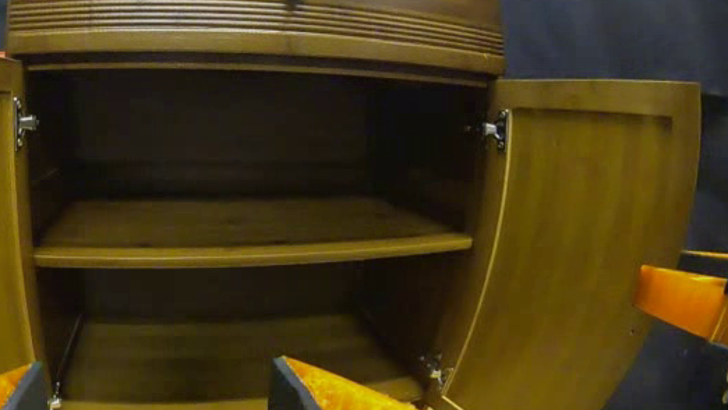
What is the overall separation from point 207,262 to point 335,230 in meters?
0.190

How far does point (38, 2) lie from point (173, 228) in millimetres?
329

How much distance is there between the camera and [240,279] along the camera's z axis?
0.808m

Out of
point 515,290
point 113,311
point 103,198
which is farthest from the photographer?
point 113,311

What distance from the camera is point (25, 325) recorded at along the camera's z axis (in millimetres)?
328

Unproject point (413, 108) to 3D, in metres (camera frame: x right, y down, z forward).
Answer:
(0.085, -0.166, 0.691)

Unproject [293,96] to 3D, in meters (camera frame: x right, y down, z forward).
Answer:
(-0.118, -0.216, 0.764)

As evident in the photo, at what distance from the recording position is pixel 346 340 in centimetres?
77.9

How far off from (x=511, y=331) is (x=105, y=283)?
0.669m

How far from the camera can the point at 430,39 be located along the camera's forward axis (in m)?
0.459

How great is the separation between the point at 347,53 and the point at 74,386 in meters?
0.611

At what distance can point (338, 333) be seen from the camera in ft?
2.631

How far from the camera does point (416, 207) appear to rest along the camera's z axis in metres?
0.700

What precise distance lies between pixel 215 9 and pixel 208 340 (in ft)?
2.006

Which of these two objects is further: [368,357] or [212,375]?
[368,357]

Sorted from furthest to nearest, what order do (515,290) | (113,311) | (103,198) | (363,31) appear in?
1. (113,311)
2. (103,198)
3. (515,290)
4. (363,31)

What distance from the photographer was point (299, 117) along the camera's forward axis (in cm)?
77.8

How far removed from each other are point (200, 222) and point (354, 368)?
1.234 feet

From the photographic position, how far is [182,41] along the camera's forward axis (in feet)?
1.133

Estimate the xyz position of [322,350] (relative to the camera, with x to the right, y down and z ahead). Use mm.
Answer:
(-53, 282, 740)

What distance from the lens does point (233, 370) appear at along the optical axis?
63.8 cm

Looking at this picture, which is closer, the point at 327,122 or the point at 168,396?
the point at 168,396

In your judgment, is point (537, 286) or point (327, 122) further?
point (327, 122)
